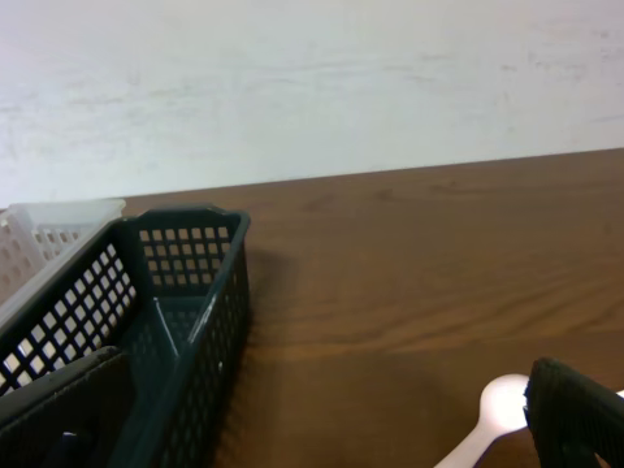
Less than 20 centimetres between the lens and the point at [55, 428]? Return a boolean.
True

